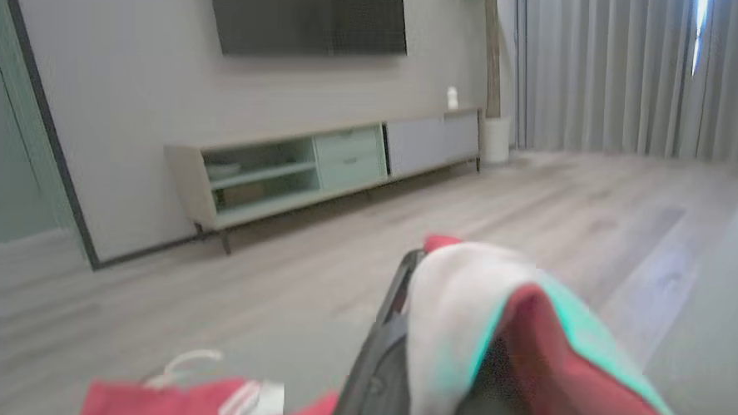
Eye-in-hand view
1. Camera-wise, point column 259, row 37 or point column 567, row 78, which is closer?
Point column 259, row 37.
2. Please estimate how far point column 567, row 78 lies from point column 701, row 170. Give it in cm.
137 centimetres.
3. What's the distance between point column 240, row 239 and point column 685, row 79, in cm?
314 centimetres.
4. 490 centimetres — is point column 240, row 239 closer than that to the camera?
Yes.
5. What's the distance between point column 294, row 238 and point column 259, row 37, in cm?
101 centimetres.
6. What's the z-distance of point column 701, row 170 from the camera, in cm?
238 centimetres.
